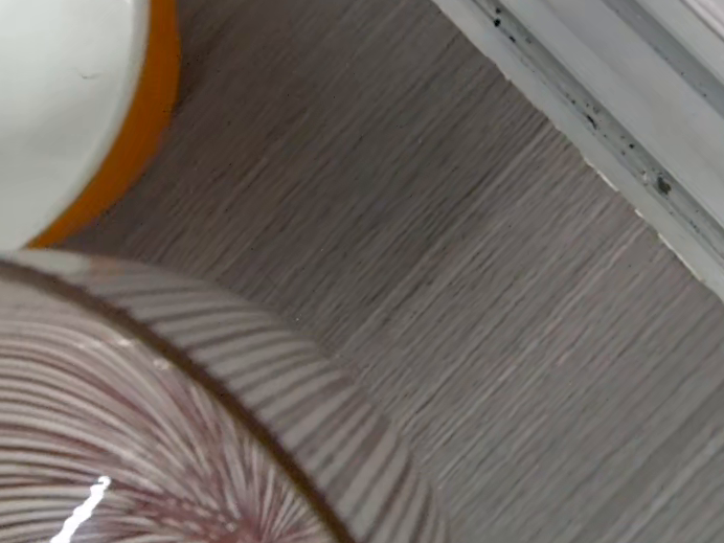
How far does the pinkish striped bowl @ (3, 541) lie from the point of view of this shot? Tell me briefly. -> 129mm from the camera.
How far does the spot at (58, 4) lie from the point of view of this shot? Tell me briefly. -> 230mm from the camera.
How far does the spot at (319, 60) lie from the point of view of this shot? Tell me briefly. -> 221mm from the camera.
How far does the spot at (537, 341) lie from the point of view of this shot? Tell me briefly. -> 198mm from the camera.
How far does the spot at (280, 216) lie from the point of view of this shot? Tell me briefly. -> 223mm from the camera.
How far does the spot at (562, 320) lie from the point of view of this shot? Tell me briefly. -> 195mm from the camera.
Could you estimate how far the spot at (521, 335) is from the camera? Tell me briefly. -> The spot at (521, 335) sits about 199mm away.
